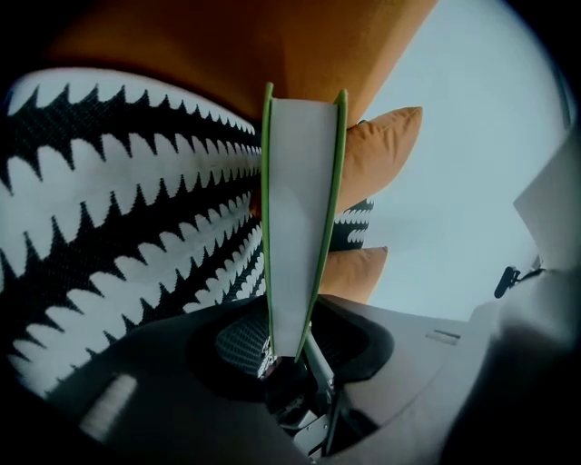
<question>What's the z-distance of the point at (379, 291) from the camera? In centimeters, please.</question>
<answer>Close to 53.8 centimeters.</answer>
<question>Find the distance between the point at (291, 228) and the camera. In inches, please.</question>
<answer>Somewhere near 2.6 inches.</answer>
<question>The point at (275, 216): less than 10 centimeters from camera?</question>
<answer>Yes</answer>
